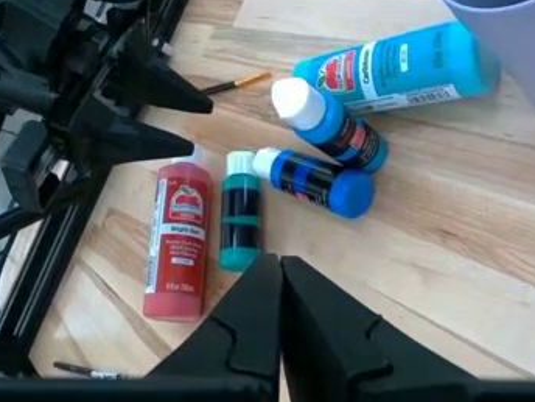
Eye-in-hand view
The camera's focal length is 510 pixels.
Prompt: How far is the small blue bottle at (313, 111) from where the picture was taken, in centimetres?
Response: 30.9 centimetres.

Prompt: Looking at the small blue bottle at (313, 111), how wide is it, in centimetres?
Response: 3.0 centimetres.

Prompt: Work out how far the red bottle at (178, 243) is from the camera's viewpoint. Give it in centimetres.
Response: 43.1 centimetres.

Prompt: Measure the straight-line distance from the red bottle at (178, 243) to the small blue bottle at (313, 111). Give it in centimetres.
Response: 18.1 centimetres.

